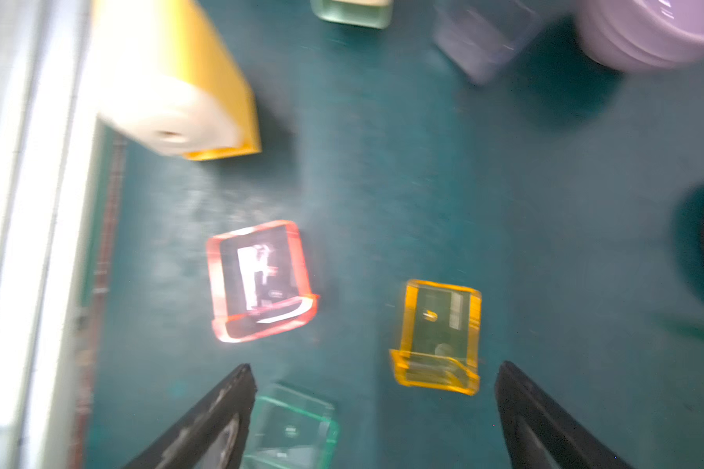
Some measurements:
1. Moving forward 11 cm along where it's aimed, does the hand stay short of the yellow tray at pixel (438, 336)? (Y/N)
N.
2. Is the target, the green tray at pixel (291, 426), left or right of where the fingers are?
Left.
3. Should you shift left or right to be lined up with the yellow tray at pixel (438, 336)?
Right.
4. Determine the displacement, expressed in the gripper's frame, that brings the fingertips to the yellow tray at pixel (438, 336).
Right: 5.0 cm, then down: 6.7 cm, then forward: 8.1 cm.
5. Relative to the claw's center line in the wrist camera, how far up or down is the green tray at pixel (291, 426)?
Down: 10.6 cm.
